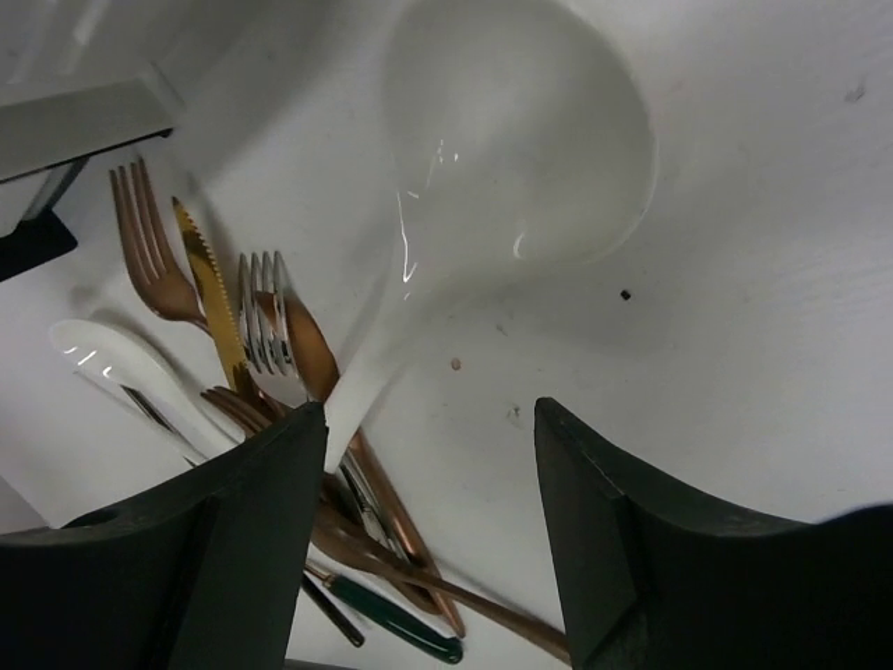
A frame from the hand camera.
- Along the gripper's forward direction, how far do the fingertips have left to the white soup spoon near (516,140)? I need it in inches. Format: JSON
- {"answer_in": 2}
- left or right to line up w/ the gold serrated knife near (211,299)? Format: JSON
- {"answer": "left"}
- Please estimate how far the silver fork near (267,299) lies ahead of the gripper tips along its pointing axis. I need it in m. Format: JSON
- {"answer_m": 0.06}
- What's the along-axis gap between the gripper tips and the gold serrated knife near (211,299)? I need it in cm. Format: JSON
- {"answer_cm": 7}
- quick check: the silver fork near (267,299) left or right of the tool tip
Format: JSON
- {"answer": "left"}
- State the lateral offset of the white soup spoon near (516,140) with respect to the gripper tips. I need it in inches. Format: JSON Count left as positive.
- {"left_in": -1}
